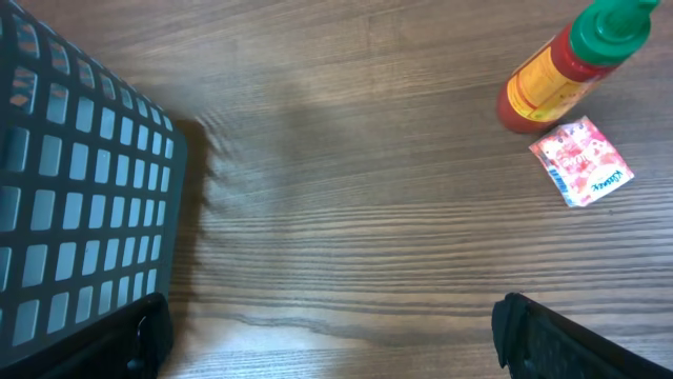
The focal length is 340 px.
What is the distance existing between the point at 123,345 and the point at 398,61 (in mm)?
381

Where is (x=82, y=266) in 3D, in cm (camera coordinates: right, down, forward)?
(-19.6, 5.9, 26.1)

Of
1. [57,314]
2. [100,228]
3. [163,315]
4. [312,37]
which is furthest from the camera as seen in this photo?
[312,37]

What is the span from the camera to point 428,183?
37.0 centimetres

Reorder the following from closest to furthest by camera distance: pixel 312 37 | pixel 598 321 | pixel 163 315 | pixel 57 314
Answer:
pixel 163 315
pixel 57 314
pixel 598 321
pixel 312 37

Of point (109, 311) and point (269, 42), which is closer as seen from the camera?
point (109, 311)

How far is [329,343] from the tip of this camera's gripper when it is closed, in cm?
30.6

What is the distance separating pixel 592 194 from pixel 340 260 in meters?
0.255

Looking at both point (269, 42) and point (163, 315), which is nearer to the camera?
point (163, 315)

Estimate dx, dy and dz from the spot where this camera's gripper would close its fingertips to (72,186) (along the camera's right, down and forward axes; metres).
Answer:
(-0.192, -0.036, 0.151)

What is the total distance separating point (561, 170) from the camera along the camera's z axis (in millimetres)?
325

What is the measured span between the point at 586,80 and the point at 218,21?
15.95 inches

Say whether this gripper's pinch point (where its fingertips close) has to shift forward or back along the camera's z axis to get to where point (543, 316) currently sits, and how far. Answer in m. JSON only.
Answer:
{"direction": "back", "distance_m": 0.017}

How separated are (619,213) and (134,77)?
58.5 centimetres

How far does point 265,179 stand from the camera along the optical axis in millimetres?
400

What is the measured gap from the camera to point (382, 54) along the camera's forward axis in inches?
15.46

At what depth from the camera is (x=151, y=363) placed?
3.36 inches

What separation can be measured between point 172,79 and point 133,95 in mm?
134

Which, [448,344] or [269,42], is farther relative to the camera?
[269,42]

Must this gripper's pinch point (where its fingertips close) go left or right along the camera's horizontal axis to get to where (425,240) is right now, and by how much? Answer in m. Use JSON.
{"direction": "right", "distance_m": 0.095}

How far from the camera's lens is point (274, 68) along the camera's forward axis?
0.413 m

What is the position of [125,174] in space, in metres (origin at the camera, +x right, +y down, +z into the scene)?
(-0.187, -0.014, 0.300)

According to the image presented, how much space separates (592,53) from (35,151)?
359 mm

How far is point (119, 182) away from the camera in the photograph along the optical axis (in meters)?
0.292

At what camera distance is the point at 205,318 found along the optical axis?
1.302 ft

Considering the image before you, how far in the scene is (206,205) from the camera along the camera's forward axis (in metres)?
0.410

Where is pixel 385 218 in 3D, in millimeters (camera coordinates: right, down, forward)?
(53, 31, 374)
